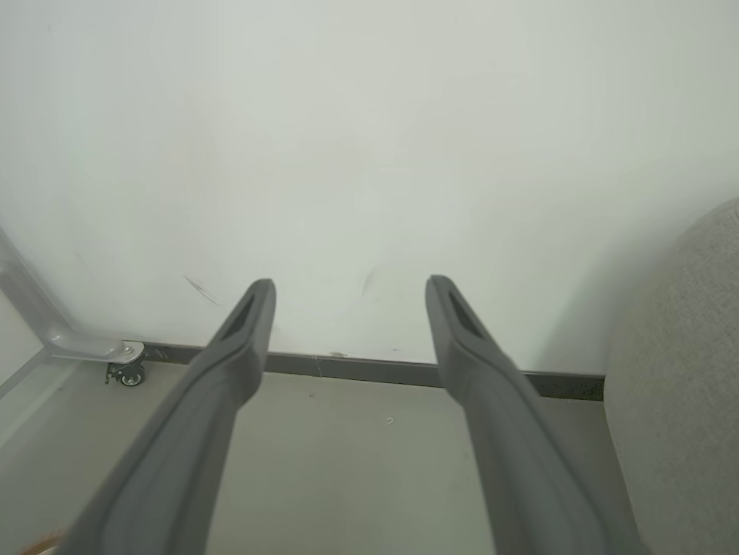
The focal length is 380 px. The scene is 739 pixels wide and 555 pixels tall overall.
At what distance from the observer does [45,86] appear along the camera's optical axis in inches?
15.34

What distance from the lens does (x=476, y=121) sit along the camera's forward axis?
1.123 ft

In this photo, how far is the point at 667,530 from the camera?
265 mm

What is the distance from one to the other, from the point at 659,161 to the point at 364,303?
327mm

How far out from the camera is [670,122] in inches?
12.46

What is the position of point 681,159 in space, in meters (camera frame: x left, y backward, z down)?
(-0.256, -0.332, -0.097)

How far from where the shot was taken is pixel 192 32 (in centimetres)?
33.3

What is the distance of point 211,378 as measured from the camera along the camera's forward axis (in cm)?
7.3

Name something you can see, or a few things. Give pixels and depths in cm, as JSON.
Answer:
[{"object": "grey seat", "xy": [723, 347], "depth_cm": 23.7}]

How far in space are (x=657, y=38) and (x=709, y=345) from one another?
0.708 ft

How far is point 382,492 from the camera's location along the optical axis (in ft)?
1.540

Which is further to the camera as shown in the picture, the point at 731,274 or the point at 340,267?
the point at 340,267

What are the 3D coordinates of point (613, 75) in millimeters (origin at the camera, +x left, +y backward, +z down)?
(-186, -303, -154)

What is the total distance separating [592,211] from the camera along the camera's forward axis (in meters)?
0.374

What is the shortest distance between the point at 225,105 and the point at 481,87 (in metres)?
0.242

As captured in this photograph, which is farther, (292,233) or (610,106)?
(292,233)

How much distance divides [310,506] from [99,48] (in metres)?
0.562

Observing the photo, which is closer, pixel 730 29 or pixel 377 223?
pixel 730 29
